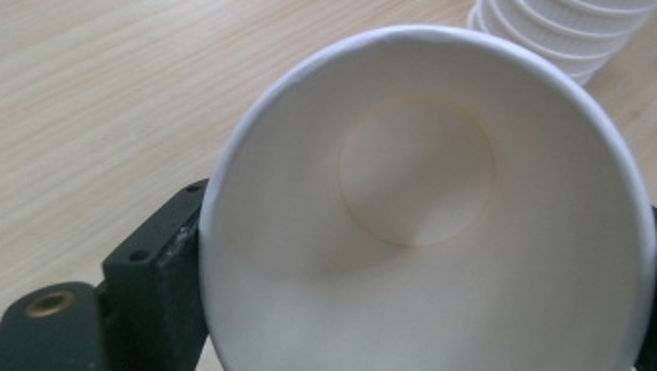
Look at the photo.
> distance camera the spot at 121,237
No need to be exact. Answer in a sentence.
Looking through the camera, the spot at 121,237 is about 19 centimeters away.
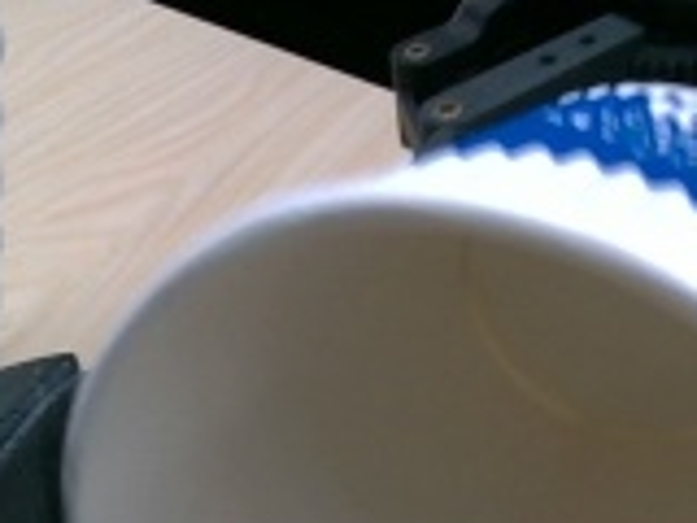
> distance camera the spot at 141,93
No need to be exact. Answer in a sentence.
Looking through the camera, the spot at 141,93 is about 49 centimeters away.
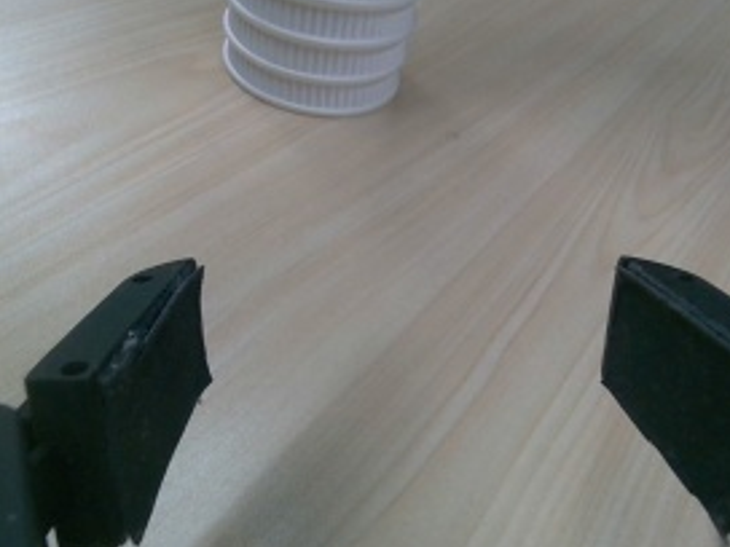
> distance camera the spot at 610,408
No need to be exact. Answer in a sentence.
Looking through the camera, the spot at 610,408 is about 17 centimeters away.
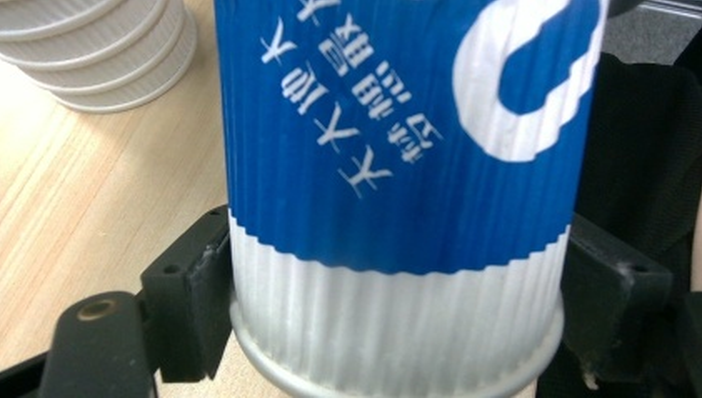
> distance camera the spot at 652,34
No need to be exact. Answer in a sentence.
Looking through the camera, the spot at 652,34 is about 104 centimeters away.
